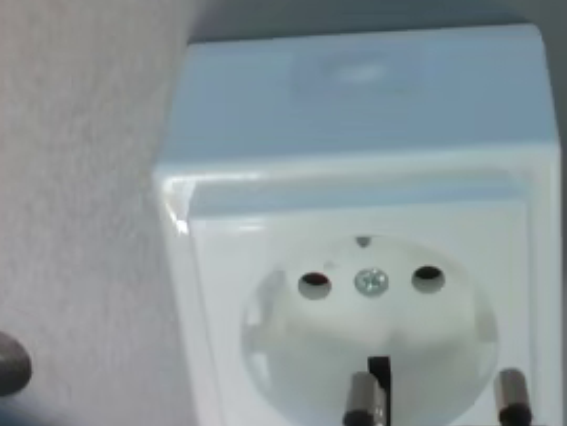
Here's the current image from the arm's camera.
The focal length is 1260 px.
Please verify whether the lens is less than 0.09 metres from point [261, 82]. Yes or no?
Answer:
No
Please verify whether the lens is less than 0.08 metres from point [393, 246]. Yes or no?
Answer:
No
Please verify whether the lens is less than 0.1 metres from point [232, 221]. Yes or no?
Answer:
No
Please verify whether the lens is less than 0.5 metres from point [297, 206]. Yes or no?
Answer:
Yes
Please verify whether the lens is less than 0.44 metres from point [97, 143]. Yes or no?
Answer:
Yes
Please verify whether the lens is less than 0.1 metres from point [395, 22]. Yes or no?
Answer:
No
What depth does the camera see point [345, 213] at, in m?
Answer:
About 0.187 metres
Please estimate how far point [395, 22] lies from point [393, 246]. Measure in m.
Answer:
About 0.045 metres
